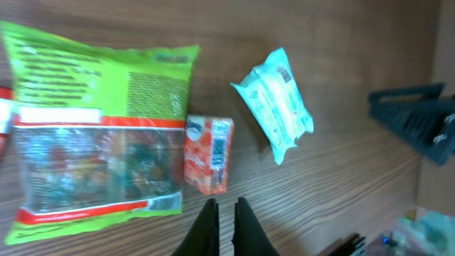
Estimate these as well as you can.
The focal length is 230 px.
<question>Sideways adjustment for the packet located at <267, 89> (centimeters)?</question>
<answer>right by 4.7</answer>
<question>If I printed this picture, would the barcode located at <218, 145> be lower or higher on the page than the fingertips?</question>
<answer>higher</answer>
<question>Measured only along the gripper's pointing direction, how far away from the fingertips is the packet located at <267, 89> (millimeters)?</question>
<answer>194</answer>
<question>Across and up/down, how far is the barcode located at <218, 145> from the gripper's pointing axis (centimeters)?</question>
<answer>left by 0.8, down by 3.6</answer>
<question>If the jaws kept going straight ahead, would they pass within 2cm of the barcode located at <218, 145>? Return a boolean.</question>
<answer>false</answer>
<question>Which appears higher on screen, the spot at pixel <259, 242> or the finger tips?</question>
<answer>the finger tips</answer>
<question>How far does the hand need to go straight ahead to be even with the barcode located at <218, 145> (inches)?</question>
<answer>4.5</answer>
